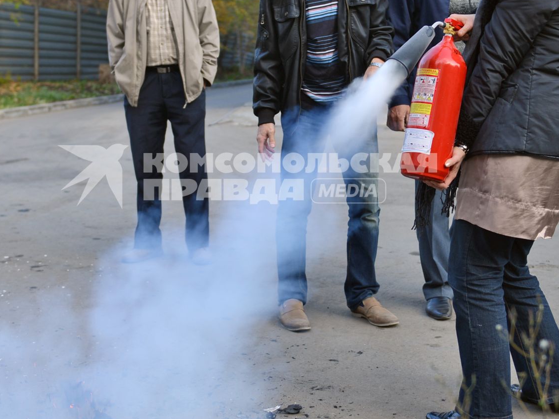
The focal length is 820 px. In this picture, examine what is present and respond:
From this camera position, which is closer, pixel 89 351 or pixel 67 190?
pixel 89 351

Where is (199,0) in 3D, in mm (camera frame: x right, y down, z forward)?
(-547, -1423, 5521)

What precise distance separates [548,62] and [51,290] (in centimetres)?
312

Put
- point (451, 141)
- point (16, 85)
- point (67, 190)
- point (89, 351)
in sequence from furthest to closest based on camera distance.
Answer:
point (16, 85) → point (67, 190) → point (89, 351) → point (451, 141)

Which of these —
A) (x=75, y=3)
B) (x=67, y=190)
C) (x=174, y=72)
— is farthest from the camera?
(x=75, y=3)

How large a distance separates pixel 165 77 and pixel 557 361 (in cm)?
320

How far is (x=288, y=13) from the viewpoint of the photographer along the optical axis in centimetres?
413

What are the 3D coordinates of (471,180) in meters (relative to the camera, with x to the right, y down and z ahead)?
(0.69, -0.10, 2.97)

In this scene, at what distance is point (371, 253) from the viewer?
433cm

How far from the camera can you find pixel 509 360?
298 centimetres

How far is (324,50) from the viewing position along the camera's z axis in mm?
4203

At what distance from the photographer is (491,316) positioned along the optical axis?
298cm

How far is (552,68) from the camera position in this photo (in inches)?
110

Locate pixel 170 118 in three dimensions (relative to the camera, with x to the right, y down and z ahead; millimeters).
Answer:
(-736, -620, 5509)

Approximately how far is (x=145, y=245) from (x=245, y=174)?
332cm

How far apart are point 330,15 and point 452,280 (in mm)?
1697

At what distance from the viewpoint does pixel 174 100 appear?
17.8 feet

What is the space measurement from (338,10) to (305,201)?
998 millimetres

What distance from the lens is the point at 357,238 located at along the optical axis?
4314 millimetres

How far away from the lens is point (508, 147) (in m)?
2.83

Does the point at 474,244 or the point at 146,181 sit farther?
the point at 146,181

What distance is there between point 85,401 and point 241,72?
1242 inches

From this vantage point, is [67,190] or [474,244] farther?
[67,190]
